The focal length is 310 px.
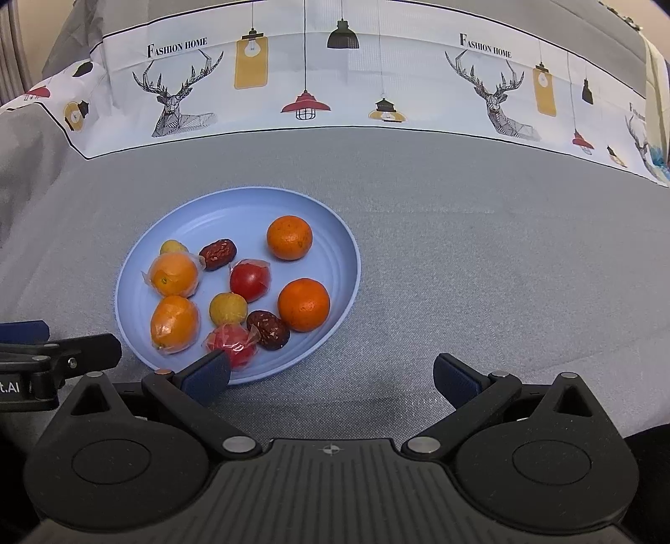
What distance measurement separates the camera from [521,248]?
0.29 metres

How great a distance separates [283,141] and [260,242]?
21.5cm

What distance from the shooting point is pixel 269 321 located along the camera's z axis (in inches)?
8.14

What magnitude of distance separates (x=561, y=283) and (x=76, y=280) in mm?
496

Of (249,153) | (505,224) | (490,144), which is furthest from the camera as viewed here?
(490,144)

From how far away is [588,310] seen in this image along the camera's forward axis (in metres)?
0.23

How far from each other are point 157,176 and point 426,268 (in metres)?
0.36

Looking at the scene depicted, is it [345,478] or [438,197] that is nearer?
[345,478]

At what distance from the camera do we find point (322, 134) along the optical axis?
43.1cm

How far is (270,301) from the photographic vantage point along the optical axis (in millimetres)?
237

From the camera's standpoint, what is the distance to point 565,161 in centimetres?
44.7

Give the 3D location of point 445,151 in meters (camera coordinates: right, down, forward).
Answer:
(0.166, -0.190, 0.413)

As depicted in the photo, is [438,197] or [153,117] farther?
[153,117]

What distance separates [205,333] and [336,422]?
0.11 meters

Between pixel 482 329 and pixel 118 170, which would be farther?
pixel 118 170

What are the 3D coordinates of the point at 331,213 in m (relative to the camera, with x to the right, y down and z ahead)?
(-0.001, -0.059, 0.271)

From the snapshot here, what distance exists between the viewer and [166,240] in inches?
10.52

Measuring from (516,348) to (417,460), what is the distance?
205mm

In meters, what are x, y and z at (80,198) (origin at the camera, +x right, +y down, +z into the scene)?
(-0.369, -0.120, 0.338)

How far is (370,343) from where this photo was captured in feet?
0.71

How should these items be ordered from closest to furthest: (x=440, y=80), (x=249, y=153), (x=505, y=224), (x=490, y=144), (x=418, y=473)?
(x=418, y=473), (x=505, y=224), (x=249, y=153), (x=490, y=144), (x=440, y=80)

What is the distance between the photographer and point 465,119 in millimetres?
485

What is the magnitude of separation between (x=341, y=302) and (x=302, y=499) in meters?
0.18
